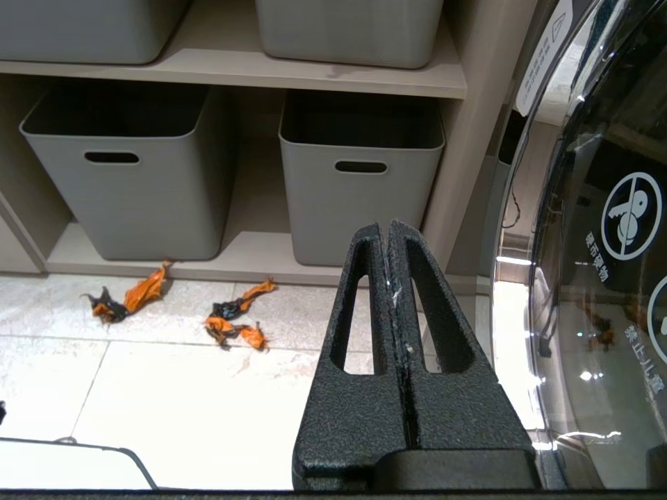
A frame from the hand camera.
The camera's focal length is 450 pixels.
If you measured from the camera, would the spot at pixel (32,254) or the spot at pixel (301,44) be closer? The spot at pixel (301,44)
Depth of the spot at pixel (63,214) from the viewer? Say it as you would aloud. Ninety-four centimetres
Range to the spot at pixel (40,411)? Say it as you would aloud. Seventy-four centimetres
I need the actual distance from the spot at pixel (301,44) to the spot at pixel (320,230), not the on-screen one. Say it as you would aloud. Thirty-three centimetres
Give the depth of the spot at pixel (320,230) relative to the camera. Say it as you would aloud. Eighty-two centimetres
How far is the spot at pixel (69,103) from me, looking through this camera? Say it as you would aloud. Eighty centimetres
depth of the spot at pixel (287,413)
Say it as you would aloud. Seventy-six centimetres
